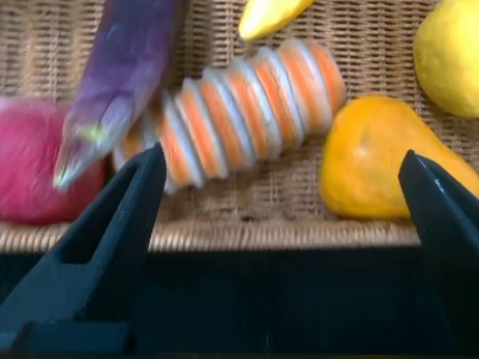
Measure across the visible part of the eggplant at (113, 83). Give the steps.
Actual size ≈ 3.1 cm
Edges: (84, 74), (151, 97)
Size in the image = √((151 − 84)² + (97 − 74)²) = 71 px
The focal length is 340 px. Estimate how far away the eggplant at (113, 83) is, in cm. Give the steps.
Depth = focal length × actual size / size in the image = 340 × 3.1 / 71 = 14.8 cm
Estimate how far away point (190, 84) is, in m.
0.192
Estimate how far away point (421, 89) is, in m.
0.258
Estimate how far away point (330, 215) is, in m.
0.237
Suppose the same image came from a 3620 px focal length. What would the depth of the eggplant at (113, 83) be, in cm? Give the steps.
Depth = focal length × actual size / size in the image = 3620 × 3.1 / 71 = 158.1 cm
